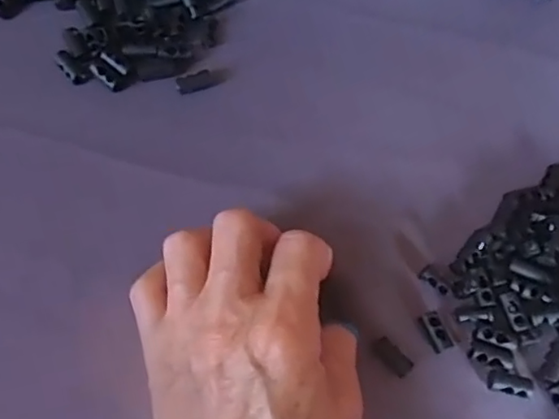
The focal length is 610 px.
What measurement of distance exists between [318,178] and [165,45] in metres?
0.107

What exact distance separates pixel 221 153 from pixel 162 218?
0.045m

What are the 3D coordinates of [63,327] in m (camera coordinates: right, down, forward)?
(-0.098, 0.054, 0.274)

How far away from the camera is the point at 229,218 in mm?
249

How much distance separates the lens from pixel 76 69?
31.3cm

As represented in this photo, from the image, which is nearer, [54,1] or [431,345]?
[431,345]

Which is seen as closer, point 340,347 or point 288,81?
point 340,347

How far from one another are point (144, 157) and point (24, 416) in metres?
0.131

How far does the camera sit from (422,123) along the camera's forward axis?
0.324m

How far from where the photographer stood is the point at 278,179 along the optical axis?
0.999ft

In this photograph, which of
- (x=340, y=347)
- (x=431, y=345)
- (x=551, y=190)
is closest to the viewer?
(x=340, y=347)

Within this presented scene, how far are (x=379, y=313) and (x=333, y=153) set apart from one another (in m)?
0.083

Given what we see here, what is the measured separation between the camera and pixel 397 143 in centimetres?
31.9

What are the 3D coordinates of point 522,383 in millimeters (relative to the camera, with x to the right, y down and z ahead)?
(107, 77, 274)

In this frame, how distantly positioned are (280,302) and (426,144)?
5.44 inches

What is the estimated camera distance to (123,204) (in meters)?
0.295

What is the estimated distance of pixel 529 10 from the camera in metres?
0.350

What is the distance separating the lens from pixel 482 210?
0.307 metres

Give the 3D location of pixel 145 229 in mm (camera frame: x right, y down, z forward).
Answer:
(-64, 10, 291)

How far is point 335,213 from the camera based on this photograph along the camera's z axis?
0.989 feet

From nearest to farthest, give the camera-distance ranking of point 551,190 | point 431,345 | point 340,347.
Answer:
point 340,347
point 431,345
point 551,190

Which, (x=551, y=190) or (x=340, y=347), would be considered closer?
(x=340, y=347)

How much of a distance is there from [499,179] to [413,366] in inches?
4.18
